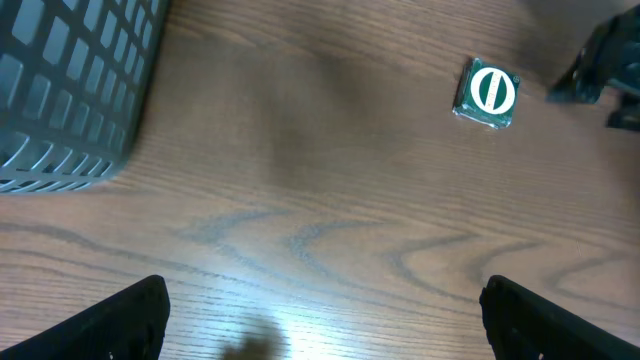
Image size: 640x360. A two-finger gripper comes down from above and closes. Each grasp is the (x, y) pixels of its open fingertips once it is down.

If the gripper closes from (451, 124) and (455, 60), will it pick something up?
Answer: No

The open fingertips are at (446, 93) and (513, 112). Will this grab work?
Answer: Yes

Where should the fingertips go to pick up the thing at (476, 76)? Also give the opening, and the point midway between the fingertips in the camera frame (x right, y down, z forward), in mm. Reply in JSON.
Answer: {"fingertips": [[450, 94], [507, 129]], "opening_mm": 82, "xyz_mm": [187, -82, 386]}

